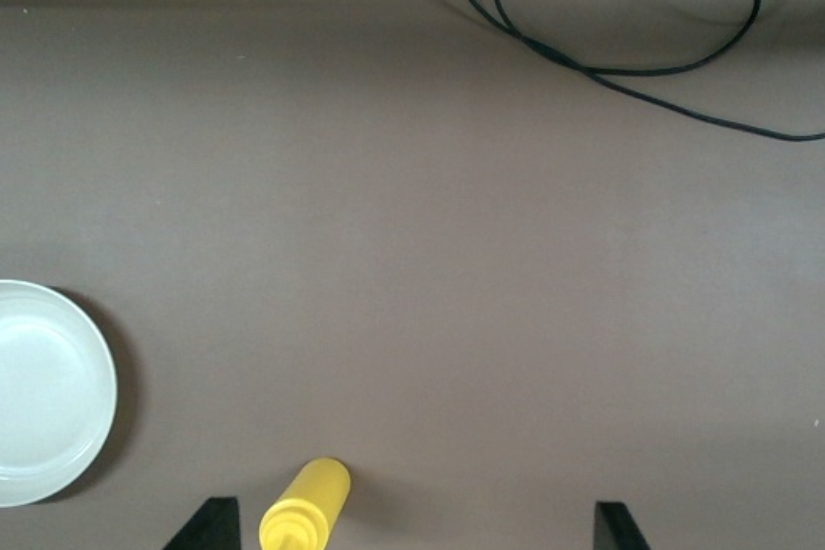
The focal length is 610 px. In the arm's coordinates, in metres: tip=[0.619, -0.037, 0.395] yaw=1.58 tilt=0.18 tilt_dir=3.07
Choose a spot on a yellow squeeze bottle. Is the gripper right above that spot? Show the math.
Yellow squeeze bottle: pixel (296, 527)
Spot straight below the gripper: (441, 388)
Error right in the picture ≈ -0.098 m
Error up in the picture ≈ -0.081 m
Picture right, in the arm's axes = (cos(yaw), sin(yaw)) = (cos(1.58), sin(1.58)) = (-0.009, 1.000)
Picture up, in the arm's axes = (-sin(yaw), cos(yaw)) = (-1.000, -0.009)
Move = error right × picture right + error up × picture up = -0.098 × (-0.009, 1.000) + (-0.081) × (-1.000, -0.009) = (0.082, -0.097) m
Target = tip + move = (0.619, -0.037) + (0.082, -0.097) = (0.701, -0.134) m
Distance to move = √(0.082² + (-0.097)²) = 0.127 m
Lined up (within 0.02 m)? 0.127 ≥ 0.02, so no
